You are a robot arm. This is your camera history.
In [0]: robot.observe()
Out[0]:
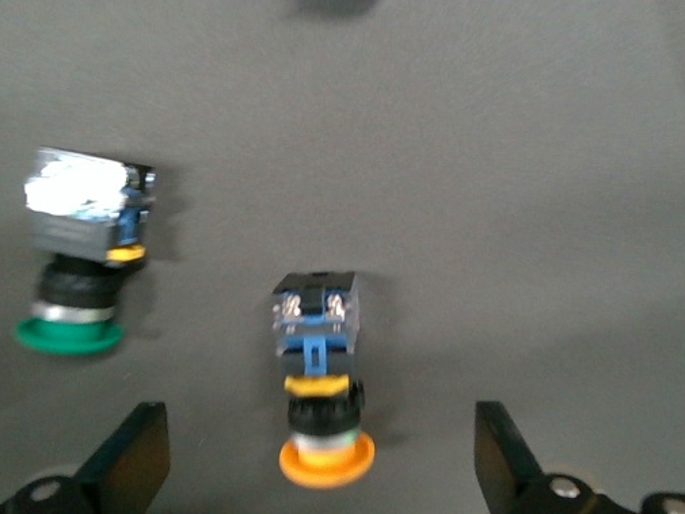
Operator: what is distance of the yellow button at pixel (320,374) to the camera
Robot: 200 millimetres
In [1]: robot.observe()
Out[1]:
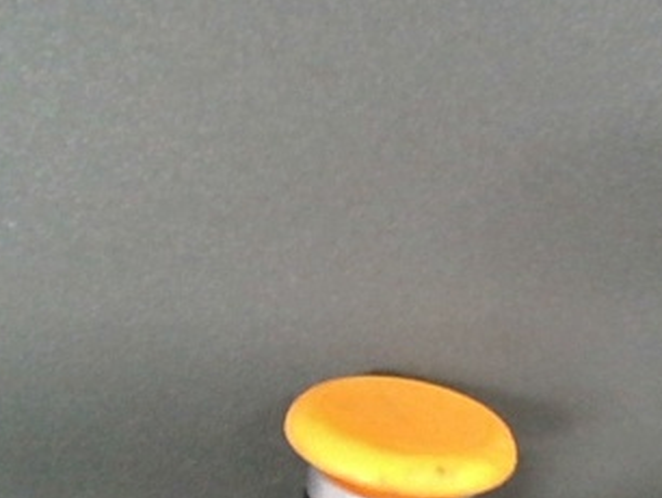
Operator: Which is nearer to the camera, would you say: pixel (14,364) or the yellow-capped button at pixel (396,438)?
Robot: The yellow-capped button at pixel (396,438)
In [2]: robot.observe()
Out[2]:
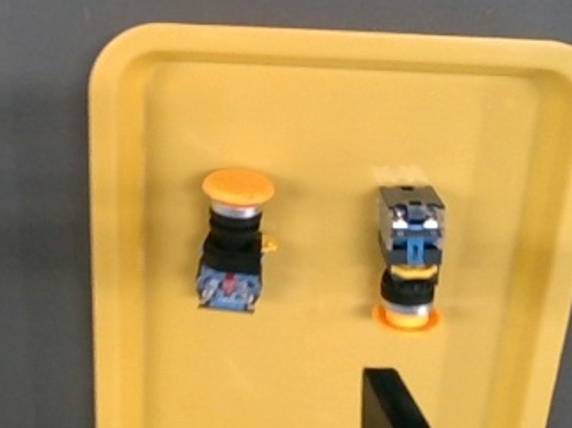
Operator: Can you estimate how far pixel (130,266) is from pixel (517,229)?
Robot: 226 millimetres
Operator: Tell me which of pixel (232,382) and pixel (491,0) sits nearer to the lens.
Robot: Pixel (491,0)
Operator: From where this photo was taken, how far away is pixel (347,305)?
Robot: 434 millimetres
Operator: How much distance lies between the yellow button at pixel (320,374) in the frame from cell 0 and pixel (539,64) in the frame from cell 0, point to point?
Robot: 152 millimetres
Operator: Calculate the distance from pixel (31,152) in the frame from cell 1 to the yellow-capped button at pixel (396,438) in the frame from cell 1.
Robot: 87 millimetres
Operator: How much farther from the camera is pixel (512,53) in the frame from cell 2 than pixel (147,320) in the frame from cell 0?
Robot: 122 millimetres
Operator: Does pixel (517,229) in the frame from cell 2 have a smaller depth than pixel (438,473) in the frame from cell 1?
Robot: No
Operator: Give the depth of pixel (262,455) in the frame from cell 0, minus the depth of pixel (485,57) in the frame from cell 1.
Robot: 96 millimetres
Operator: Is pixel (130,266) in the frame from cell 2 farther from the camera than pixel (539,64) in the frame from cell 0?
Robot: Yes
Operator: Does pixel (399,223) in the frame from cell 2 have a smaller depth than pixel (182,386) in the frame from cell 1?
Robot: No
